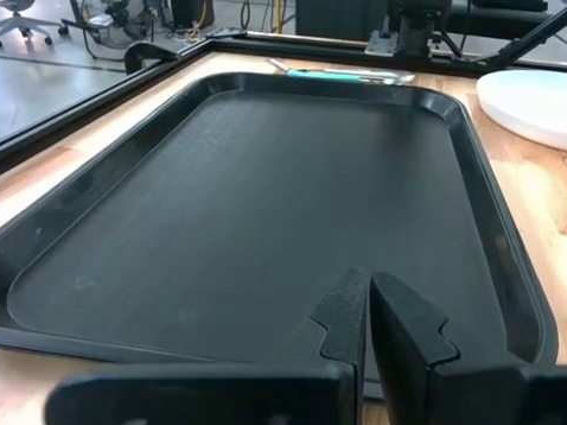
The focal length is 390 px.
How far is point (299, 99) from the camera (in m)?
0.493
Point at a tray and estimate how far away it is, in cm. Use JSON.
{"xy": [286, 179], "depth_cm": 35.8}
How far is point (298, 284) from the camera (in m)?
0.263
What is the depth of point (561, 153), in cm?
42.0
